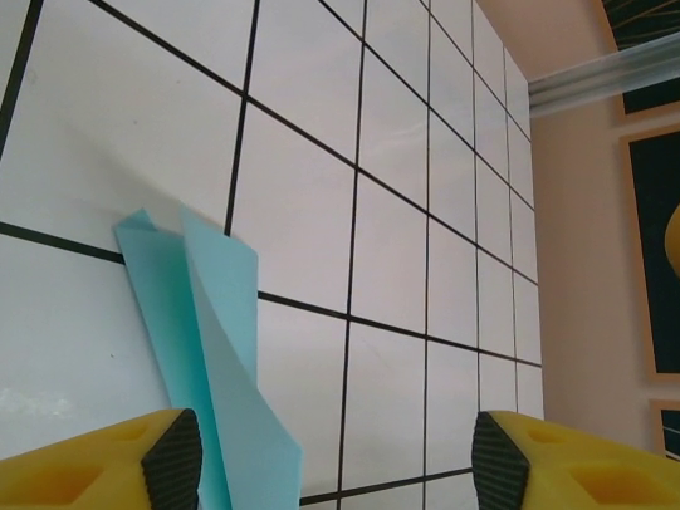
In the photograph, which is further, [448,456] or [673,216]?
[673,216]

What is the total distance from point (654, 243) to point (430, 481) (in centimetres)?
45.5

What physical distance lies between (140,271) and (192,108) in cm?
8.2

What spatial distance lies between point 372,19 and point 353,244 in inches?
7.08

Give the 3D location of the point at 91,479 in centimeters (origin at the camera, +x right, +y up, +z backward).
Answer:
(-3.6, -3.3, -7.1)

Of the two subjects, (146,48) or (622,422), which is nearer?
(146,48)

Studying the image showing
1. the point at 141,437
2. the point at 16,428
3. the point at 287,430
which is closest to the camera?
the point at 141,437

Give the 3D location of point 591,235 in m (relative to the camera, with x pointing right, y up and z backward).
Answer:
(0.333, 0.026, -0.663)

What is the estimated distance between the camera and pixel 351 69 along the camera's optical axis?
34.0 cm

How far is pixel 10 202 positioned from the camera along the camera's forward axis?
16.3 cm

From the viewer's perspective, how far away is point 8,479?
0.217ft

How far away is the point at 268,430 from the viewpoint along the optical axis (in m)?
0.24

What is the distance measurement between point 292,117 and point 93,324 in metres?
0.16

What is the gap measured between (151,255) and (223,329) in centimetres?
4.8

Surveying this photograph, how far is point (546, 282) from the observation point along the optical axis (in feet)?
2.21

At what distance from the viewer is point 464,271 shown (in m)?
0.45

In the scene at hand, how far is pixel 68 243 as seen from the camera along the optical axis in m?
0.18

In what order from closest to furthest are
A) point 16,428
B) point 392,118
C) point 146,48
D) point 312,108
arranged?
point 16,428
point 146,48
point 312,108
point 392,118

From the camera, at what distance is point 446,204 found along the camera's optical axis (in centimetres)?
44.1

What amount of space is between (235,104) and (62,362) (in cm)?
14.6

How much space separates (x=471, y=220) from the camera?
482 mm

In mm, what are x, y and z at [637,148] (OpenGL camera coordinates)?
(396, 141, -662)
